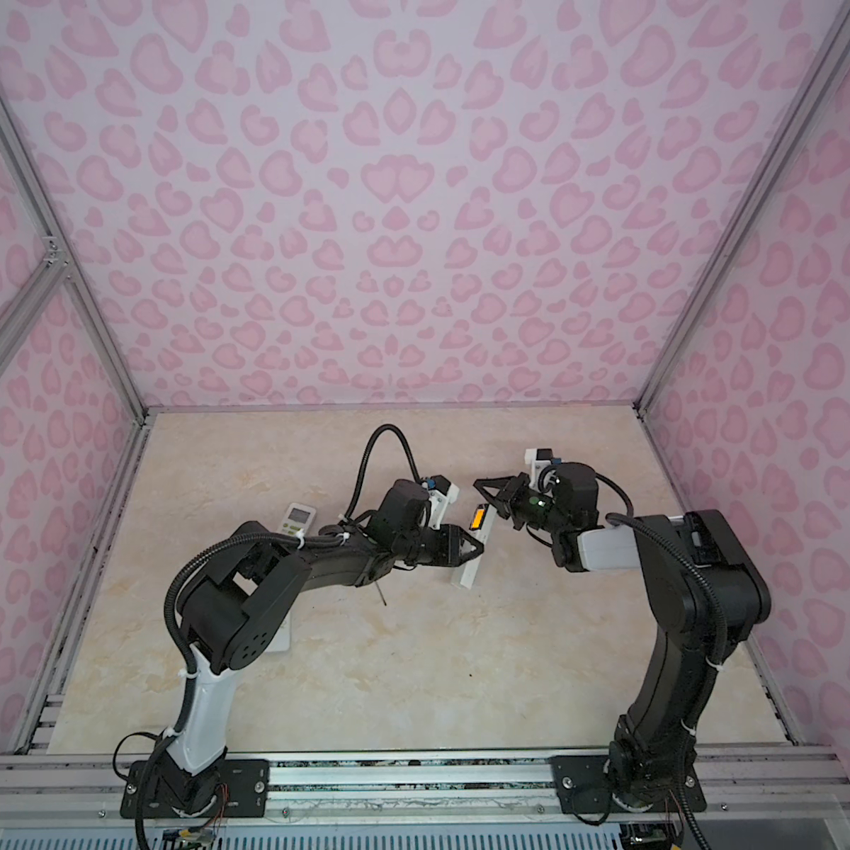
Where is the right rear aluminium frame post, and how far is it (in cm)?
(835, 47), 72.7 cm
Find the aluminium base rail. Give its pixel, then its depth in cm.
(800, 784), 76.4 cm
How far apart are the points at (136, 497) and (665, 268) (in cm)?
113.1
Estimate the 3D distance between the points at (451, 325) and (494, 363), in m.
0.148
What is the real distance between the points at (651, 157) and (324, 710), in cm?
102.7
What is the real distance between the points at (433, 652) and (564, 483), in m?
0.348
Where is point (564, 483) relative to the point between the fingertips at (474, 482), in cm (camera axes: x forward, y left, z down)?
-16.9, -10.3, -0.8
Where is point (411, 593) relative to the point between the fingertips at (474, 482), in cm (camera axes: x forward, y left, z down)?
-4.8, 12.1, 19.2
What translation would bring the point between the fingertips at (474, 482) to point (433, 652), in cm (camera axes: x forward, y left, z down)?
-10.8, 9.0, 27.5
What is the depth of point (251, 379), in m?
1.199
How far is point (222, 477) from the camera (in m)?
1.109
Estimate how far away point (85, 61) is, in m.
0.754
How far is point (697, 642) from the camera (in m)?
0.538
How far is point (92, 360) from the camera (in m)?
1.081
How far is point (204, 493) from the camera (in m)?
1.081
